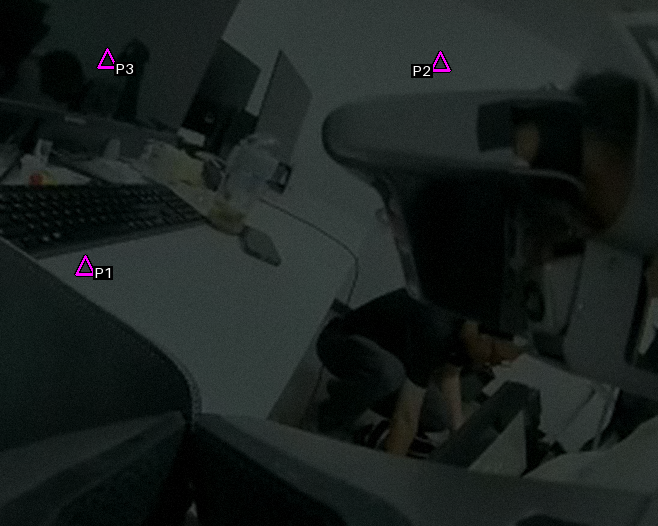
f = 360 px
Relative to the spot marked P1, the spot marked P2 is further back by 2392 millimetres.
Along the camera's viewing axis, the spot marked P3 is 408 millimetres out.
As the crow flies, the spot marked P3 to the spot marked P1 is 328 millimetres.
